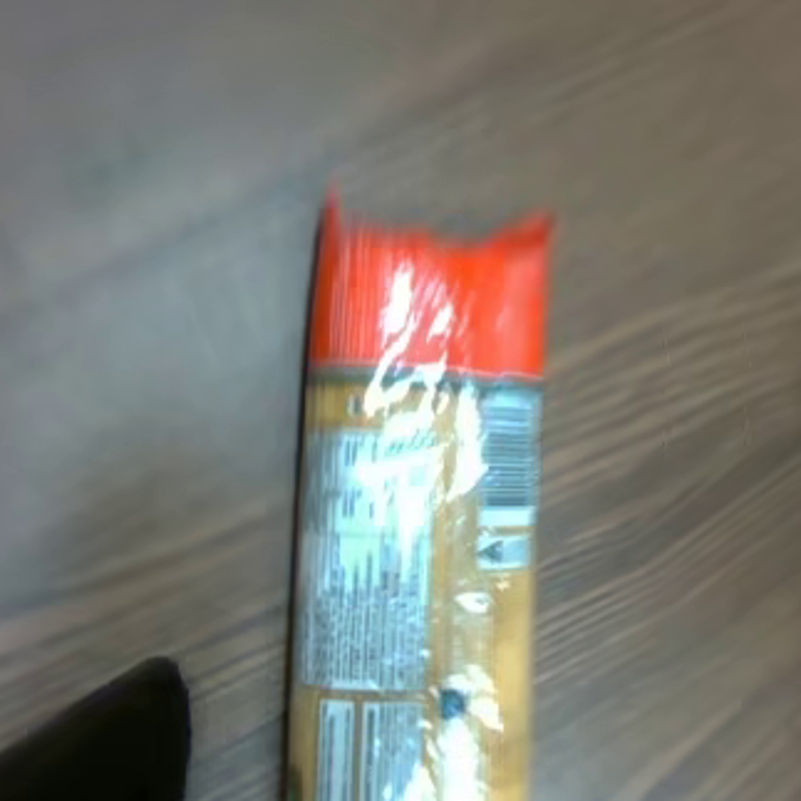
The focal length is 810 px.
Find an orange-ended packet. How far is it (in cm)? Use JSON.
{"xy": [422, 383], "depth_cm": 26.2}
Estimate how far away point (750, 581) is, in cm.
34.2
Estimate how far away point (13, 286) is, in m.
0.258
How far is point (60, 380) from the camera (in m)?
0.260
